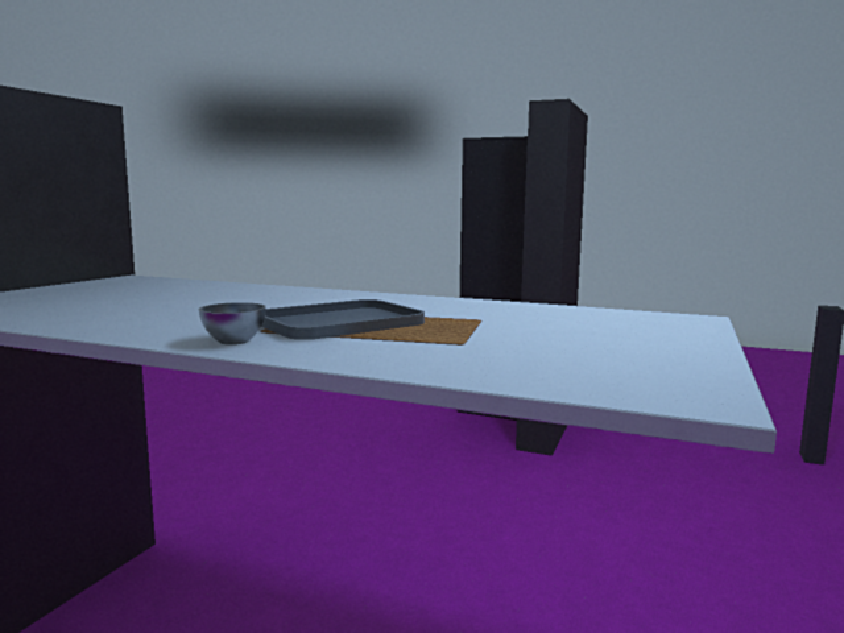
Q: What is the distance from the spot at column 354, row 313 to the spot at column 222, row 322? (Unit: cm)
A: 34.0
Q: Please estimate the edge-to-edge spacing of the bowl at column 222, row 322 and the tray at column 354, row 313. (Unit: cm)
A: 3.1
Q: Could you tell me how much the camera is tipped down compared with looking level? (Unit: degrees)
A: 11
